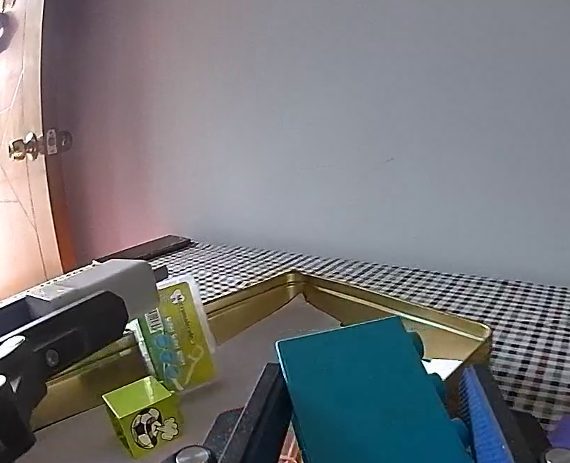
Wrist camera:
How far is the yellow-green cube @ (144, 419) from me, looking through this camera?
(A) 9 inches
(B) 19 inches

A

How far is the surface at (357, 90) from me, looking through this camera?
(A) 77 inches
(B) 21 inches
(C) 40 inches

B

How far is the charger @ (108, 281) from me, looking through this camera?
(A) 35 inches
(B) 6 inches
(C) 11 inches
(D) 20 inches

B

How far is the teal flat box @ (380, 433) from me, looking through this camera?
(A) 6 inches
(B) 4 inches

B

